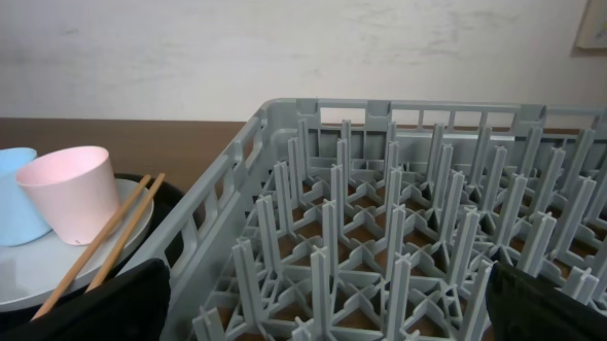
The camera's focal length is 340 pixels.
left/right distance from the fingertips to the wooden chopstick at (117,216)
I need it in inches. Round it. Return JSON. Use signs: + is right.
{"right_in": -9}

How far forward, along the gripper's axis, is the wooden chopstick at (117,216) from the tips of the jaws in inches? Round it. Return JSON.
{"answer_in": 8}

